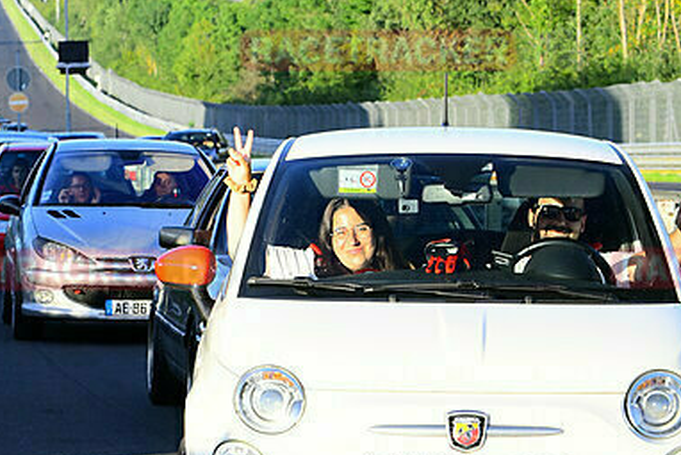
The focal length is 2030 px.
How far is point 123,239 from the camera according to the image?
1637 centimetres

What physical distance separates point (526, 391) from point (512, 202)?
5.67 feet

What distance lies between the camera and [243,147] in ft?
34.2

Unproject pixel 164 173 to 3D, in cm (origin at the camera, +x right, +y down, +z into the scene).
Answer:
(-151, -46, 1754)

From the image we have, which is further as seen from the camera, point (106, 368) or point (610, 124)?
point (610, 124)

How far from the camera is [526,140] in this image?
789 centimetres

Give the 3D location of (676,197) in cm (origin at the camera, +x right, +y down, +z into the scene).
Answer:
(277, -25, 1667)

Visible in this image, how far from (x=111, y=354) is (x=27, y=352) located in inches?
25.3

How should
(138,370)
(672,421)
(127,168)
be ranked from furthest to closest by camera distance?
1. (127,168)
2. (138,370)
3. (672,421)

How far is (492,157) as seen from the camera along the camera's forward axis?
7.67m

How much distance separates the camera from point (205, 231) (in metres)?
12.1

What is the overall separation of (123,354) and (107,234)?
112 centimetres

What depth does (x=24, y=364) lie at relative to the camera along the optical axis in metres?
14.8

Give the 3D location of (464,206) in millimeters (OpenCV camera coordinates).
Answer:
(476, -82, 7795)

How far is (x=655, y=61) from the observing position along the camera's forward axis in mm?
70818

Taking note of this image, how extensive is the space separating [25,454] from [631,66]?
62381mm

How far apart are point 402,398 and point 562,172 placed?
1.78 m

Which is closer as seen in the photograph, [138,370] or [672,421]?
[672,421]

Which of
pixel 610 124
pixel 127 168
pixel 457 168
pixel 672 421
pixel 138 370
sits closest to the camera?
pixel 672 421

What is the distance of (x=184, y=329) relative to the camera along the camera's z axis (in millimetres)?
11089

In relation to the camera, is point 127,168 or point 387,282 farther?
point 127,168

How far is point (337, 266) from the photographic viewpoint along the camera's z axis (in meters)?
7.32

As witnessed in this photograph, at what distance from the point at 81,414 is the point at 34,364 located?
2.86 metres
